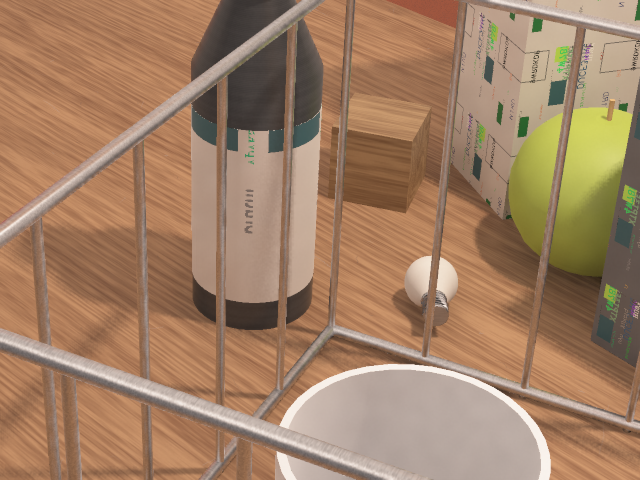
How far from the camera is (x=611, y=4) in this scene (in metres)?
0.650

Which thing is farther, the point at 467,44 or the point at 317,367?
the point at 467,44

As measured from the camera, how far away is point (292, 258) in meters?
0.594

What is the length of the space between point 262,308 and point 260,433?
31.8 cm

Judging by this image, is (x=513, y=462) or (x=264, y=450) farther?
(x=264, y=450)

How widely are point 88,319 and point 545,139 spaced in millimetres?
226

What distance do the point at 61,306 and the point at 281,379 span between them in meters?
0.119

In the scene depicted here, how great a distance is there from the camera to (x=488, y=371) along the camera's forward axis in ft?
1.933

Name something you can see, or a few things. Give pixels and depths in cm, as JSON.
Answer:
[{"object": "cube", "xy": [382, 152], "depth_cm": 68.5}]

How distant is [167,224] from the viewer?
68.0cm

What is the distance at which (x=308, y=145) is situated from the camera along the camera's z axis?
1.871ft

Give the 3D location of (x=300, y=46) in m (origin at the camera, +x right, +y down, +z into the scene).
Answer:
(-0.008, -0.079, 0.551)

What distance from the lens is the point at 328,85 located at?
0.824 metres

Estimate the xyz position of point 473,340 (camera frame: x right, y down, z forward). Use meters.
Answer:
(0.069, 0.045, 0.608)

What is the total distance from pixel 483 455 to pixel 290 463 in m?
0.069

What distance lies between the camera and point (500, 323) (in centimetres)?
62.0

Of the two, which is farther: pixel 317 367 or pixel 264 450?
pixel 317 367

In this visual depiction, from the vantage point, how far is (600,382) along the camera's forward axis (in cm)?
58.6
